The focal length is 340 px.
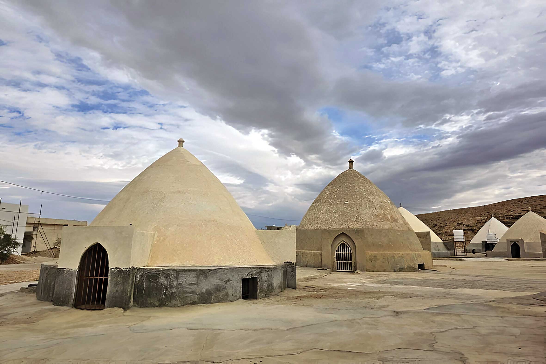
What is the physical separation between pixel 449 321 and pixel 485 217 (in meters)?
78.3

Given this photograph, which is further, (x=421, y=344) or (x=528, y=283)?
(x=528, y=283)

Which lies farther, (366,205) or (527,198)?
(527,198)

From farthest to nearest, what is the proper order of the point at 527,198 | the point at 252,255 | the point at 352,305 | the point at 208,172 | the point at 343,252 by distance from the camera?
1. the point at 527,198
2. the point at 343,252
3. the point at 208,172
4. the point at 252,255
5. the point at 352,305

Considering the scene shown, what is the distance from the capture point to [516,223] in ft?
124

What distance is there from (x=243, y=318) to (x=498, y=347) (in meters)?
4.93

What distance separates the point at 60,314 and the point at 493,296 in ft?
41.5

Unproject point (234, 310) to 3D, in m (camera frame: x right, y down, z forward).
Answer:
(-1.00, 3.31, 8.70)

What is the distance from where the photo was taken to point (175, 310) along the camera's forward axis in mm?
8633

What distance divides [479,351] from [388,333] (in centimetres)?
156

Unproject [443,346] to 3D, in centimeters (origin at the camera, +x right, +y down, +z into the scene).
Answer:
(286, 275, 566)

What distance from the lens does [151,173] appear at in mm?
12938

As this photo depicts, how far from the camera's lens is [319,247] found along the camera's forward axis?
22.4 m

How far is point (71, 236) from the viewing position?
9586mm

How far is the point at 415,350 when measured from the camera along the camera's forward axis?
546cm

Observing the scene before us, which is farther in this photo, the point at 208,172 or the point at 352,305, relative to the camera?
the point at 208,172

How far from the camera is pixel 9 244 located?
29.0 metres

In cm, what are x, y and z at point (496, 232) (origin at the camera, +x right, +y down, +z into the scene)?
(3090, 702, 4675)

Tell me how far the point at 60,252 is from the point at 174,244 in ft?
10.1

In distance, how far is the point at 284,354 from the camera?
5309 mm

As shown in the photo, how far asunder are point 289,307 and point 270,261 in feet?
11.8

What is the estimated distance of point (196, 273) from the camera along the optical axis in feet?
30.1

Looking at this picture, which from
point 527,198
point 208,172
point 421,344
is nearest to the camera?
point 421,344
